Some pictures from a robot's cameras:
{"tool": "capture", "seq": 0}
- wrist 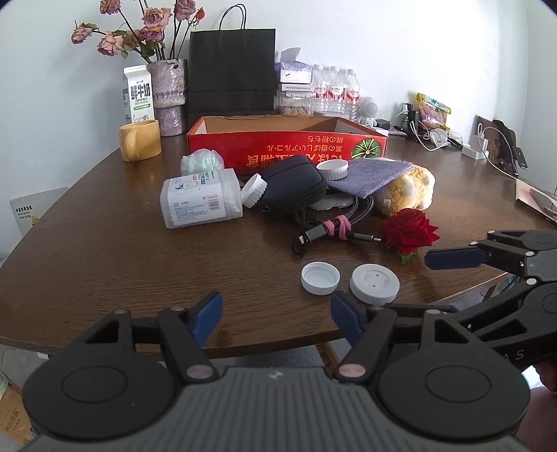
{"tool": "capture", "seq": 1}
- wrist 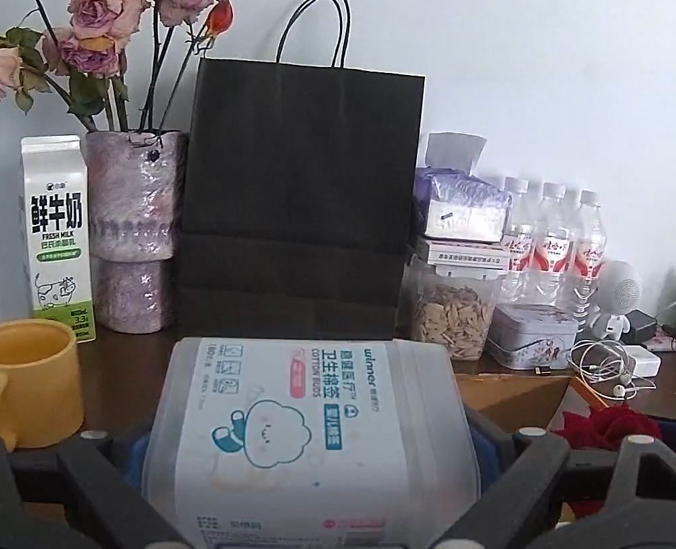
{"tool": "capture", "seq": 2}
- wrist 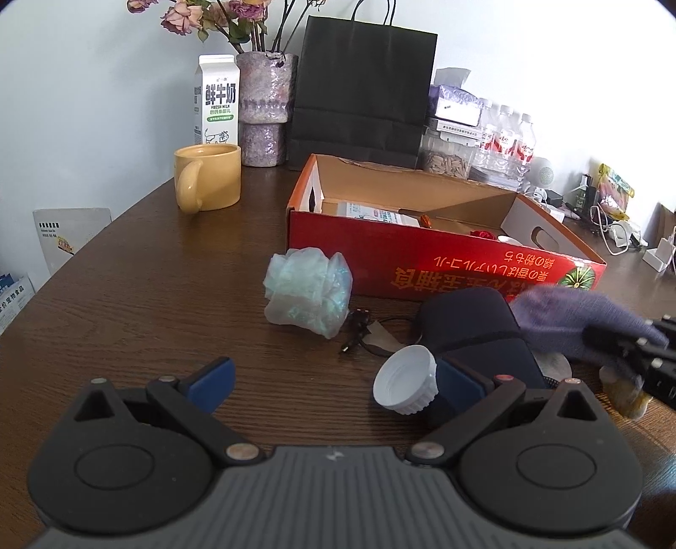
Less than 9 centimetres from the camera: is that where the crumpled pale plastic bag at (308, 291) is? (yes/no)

No

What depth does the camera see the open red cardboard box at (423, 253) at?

24 centimetres

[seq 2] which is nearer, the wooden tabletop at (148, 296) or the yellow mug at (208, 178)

The wooden tabletop

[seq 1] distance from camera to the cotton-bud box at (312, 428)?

10 centimetres

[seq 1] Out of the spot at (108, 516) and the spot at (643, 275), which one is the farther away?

The spot at (643, 275)

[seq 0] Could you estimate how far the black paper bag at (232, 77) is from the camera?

64 centimetres

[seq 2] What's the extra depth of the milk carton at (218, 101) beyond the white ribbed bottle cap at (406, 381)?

30 centimetres

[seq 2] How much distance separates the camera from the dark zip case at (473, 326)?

19 centimetres

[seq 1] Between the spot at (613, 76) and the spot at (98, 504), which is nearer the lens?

The spot at (98, 504)

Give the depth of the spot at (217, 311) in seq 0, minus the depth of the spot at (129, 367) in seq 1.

-35 centimetres

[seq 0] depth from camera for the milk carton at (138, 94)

56 centimetres

